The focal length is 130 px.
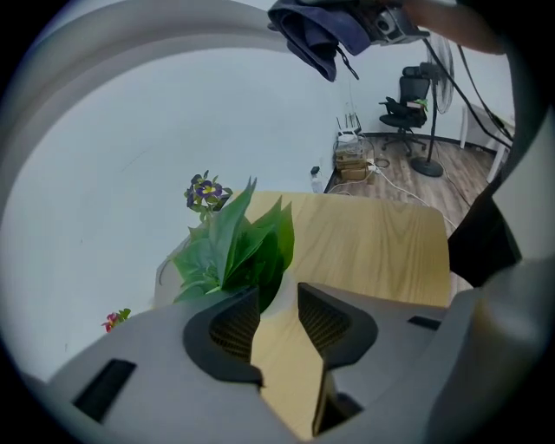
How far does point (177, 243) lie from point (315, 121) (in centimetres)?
125.7

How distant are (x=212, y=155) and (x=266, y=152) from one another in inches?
11.27

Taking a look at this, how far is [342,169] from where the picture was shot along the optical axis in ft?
4.448

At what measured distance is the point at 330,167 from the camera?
4.388 ft

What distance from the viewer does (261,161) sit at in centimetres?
59.0

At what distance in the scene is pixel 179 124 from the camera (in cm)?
29.6

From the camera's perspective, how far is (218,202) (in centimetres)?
31.3

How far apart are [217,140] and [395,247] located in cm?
58.7

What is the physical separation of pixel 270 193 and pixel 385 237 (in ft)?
1.008

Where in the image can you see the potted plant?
[239,246]

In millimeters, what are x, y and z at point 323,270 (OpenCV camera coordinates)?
(73, 78, 196)

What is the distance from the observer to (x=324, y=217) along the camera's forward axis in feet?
0.846

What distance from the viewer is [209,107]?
0.347 metres

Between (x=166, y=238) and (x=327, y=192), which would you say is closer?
(x=166, y=238)

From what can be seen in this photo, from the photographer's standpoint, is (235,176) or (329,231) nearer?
(329,231)

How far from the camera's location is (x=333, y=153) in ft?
4.430

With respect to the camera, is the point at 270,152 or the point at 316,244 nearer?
the point at 316,244

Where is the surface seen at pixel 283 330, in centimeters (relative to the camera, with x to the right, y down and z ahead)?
(0.7, 16.0, 15.9)
